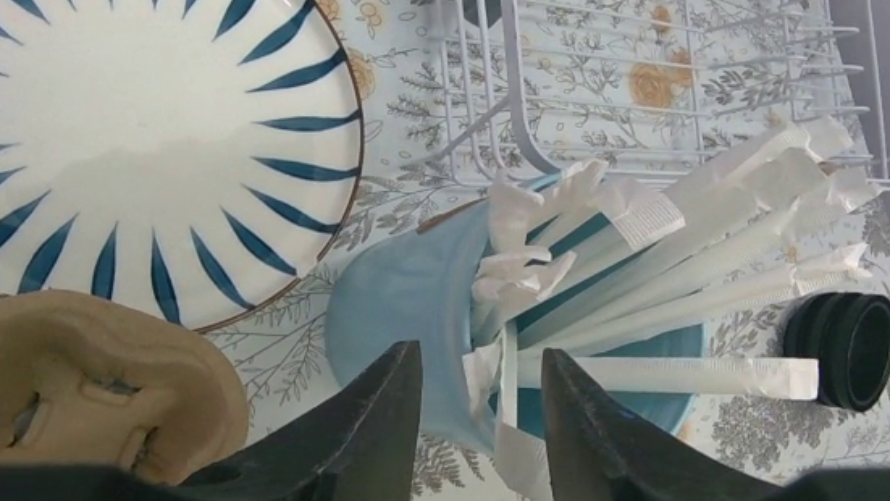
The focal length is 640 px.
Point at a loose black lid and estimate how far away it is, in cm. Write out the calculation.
Pixel: (845, 351)
Opposite edges: (833, 406), (842, 293)
Apparent size = √((842 − 833)² + (406 − 293)²) = 113 px
True size ≈ 8.4 cm
Depth = focal length × true size ÷ apparent size = 640 × 8.4 ÷ 113 = 47.6 cm
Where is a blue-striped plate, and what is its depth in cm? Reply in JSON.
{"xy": [141, 101], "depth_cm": 28.4}
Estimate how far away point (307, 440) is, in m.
0.088
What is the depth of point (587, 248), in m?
0.239
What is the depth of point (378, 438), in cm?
9.1
